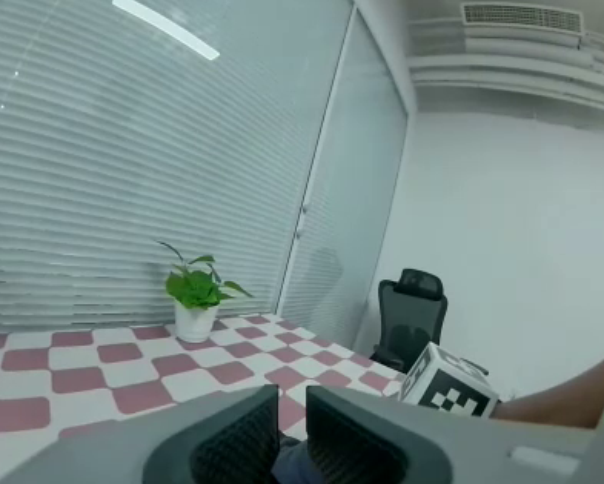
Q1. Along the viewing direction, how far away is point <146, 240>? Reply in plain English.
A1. Its depth is about 50.3 centimeters.

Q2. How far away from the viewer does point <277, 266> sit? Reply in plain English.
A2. It's about 89.0 centimeters away.

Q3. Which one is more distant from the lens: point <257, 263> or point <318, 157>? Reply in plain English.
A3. I'd go with point <318, 157>.

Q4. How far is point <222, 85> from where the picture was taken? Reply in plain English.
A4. Close to 58.6 centimeters.

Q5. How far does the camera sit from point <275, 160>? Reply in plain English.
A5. I'd estimate 79.8 centimeters.

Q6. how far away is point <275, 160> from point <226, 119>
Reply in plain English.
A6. It's about 22.5 centimeters.

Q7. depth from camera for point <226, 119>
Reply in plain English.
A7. About 62.3 centimeters.

